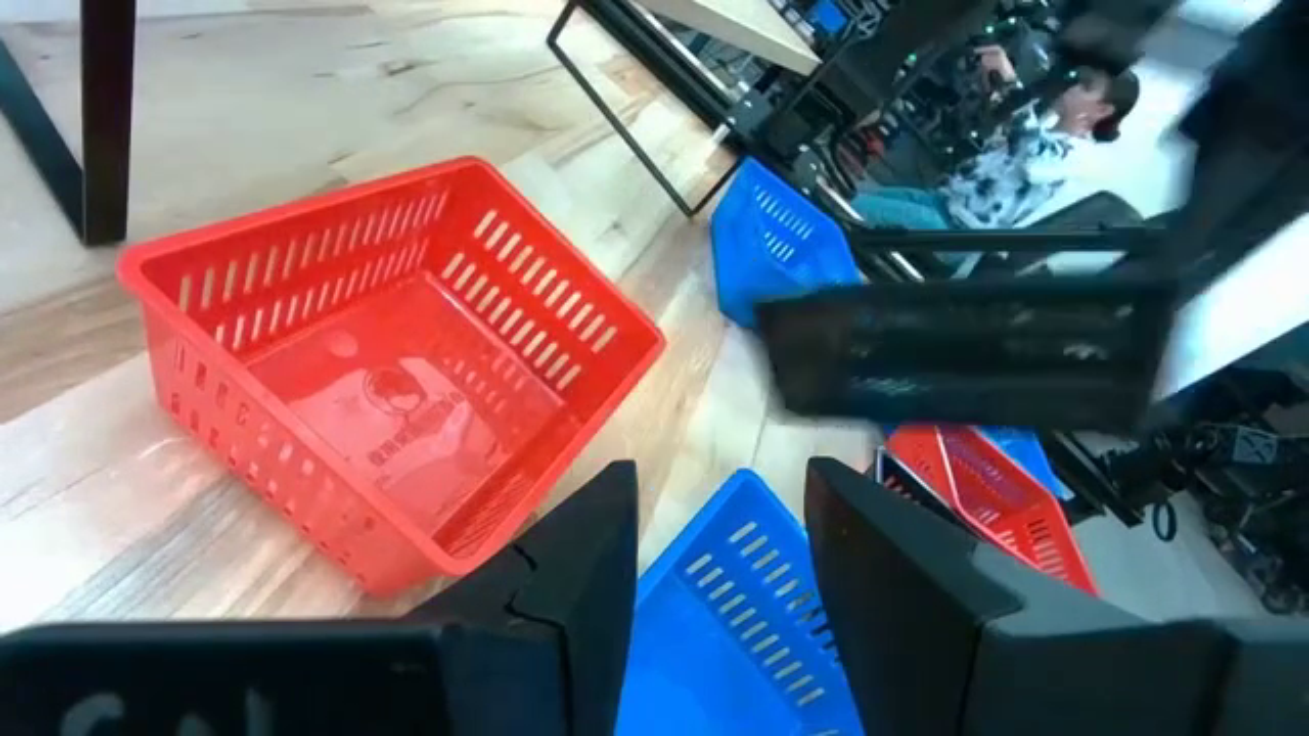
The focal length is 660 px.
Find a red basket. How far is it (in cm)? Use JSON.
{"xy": [401, 350], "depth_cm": 26.8}
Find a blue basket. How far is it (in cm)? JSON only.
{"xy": [733, 671], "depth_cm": 27.5}
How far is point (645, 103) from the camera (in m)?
0.643
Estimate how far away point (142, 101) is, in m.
0.261
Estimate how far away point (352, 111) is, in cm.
34.3
